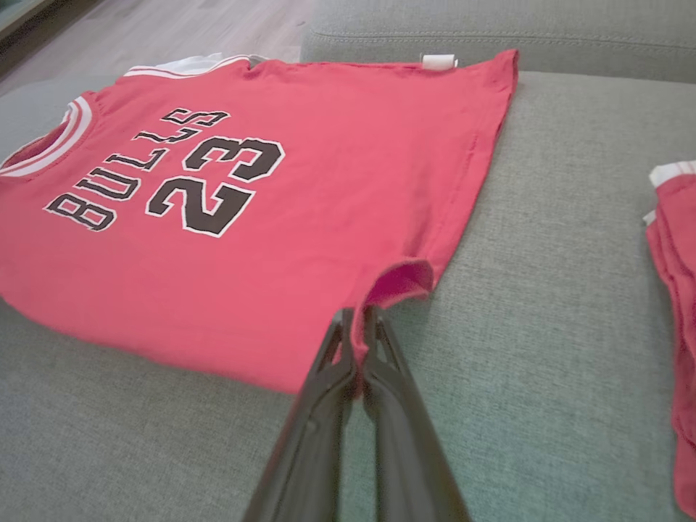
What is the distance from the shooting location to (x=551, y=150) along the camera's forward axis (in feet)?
0.754

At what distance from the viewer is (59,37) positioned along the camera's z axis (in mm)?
1717

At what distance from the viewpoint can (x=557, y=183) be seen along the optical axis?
0.694 feet

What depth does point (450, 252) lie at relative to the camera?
192 mm

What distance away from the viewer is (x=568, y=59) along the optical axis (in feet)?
1.258

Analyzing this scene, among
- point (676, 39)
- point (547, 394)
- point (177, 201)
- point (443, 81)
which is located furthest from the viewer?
point (676, 39)

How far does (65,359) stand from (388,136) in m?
0.248

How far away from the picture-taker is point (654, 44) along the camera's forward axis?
353 mm

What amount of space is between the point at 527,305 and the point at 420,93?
0.648 ft

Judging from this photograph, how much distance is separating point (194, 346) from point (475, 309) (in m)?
0.139

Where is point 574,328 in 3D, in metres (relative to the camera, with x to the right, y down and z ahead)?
(0.106, 0.031, 0.161)

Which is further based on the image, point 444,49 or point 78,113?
point 444,49

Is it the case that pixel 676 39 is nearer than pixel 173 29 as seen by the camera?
Yes

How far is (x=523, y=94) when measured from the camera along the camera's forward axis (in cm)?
27.8

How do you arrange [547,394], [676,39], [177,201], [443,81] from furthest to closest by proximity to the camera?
[676,39] > [443,81] > [177,201] > [547,394]

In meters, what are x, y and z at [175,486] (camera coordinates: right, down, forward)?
(-0.079, 0.104, 0.156)

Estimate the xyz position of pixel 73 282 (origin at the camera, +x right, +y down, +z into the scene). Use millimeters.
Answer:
(-163, 13, 212)

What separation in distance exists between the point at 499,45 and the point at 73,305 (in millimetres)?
464

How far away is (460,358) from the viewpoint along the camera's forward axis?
0.532 feet

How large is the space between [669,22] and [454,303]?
415 mm

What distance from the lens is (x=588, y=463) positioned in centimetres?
13.2

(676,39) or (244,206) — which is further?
(676,39)
